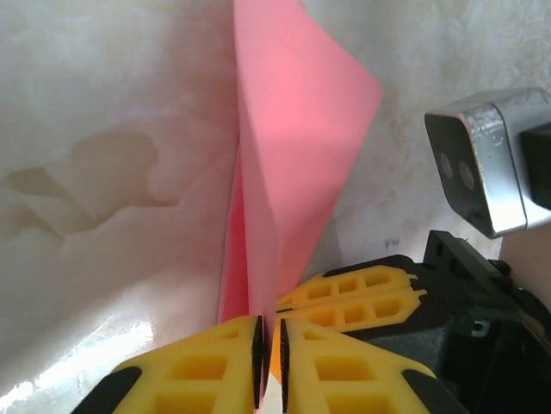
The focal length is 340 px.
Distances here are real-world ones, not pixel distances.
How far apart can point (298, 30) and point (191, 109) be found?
6.1 centimetres

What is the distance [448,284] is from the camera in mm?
118

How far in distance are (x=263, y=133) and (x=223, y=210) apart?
0.035m

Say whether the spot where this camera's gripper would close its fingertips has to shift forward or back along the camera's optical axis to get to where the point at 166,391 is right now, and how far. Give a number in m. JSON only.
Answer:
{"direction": "back", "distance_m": 0.036}

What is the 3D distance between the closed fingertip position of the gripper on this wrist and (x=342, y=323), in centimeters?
3.2

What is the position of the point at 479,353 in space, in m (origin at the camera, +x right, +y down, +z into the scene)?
(0.066, 0.045, 0.105)

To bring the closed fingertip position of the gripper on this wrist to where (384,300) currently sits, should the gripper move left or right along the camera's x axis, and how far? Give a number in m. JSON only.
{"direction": "right", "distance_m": 0.040}

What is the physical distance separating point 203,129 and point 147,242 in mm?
42

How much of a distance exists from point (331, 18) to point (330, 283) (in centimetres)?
11.6

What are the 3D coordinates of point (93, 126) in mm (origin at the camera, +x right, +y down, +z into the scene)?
(-50, -24, 96)

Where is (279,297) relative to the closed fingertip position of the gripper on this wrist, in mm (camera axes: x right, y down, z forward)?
(3, 3, 52)

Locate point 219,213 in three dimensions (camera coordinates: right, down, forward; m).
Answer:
(-0.019, 0.001, 0.125)

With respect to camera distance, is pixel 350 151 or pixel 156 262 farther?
pixel 350 151

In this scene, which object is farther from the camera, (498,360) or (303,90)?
(303,90)

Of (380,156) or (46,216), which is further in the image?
(380,156)

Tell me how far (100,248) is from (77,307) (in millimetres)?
18

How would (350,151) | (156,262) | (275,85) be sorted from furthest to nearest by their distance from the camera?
1. (350,151)
2. (275,85)
3. (156,262)

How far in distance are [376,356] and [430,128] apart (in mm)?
94

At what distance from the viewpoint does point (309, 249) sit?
0.158 meters

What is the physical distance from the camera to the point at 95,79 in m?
0.094

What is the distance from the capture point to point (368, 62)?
16.9 cm

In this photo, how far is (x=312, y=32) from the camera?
144 mm

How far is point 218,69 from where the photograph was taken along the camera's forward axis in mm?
118

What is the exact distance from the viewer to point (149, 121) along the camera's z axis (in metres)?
0.105

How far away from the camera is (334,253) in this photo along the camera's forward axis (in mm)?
170

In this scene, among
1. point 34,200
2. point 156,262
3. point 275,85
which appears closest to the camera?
point 34,200

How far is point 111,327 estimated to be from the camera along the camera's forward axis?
0.345ft
